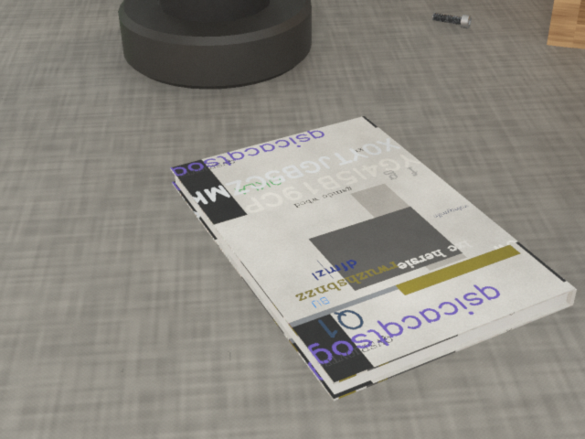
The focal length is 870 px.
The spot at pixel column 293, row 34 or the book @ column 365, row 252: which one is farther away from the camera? the spot at pixel column 293, row 34
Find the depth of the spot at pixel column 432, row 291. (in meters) roughly 0.368m
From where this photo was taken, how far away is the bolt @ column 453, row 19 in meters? roughly 0.617m
